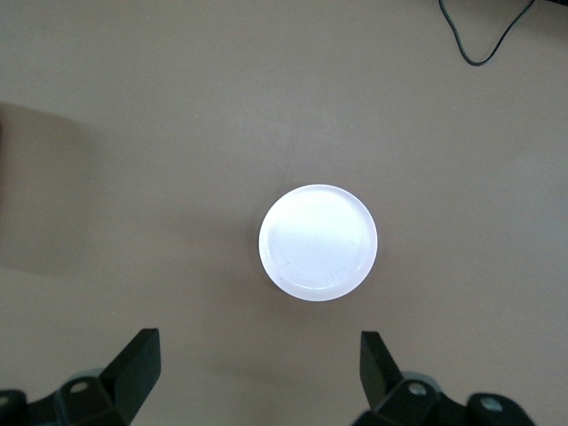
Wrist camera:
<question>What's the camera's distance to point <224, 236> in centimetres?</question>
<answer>55.2</answer>
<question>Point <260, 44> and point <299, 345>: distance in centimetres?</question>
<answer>48.4</answer>
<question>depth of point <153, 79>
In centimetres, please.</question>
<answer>52.6</answer>
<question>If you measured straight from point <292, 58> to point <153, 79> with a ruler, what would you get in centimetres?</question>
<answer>21.5</answer>
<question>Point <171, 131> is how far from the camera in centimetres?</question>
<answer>53.4</answer>
